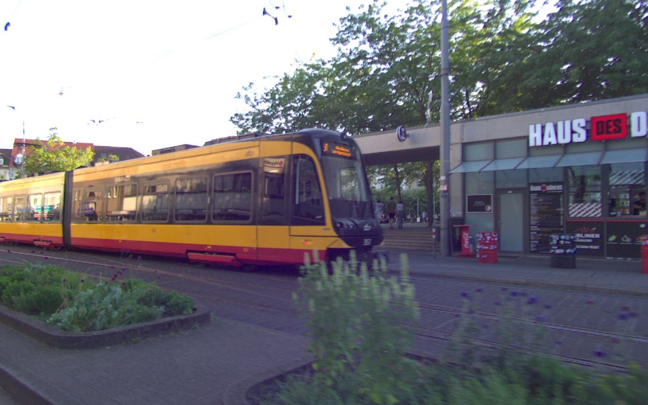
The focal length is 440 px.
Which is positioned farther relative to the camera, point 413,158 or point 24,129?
point 24,129

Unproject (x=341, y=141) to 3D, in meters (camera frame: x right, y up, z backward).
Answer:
(0.36, 1.34, -9.93)

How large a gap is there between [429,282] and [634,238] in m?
7.88

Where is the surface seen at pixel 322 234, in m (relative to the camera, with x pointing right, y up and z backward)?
(-0.05, -0.66, -9.34)

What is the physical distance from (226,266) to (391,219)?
4.54 meters

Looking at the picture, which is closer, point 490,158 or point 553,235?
point 553,235

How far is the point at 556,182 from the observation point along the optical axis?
14594 millimetres

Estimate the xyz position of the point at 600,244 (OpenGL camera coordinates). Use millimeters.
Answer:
(8186, -1209, -13834)

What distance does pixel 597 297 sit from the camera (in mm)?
7655

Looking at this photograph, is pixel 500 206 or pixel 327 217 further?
pixel 500 206

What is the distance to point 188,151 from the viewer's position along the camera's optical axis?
1201cm

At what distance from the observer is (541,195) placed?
14.8 metres

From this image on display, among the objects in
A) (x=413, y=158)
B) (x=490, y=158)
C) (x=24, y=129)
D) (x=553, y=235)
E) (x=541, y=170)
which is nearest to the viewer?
(x=553, y=235)

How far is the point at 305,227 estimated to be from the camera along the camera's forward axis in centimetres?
951

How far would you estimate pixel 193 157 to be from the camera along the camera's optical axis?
11855 millimetres

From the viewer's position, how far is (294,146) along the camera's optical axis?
32.2 ft

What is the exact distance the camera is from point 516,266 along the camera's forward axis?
1210 centimetres

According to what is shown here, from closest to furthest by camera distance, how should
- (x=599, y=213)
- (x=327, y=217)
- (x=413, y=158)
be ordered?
(x=327, y=217), (x=599, y=213), (x=413, y=158)

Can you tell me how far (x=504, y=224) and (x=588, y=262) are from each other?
116 inches

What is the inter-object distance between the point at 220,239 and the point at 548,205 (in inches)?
414

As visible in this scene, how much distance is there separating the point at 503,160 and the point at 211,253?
33.7 ft

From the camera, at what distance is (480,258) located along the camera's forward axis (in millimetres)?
14285

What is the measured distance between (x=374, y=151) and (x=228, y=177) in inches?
147
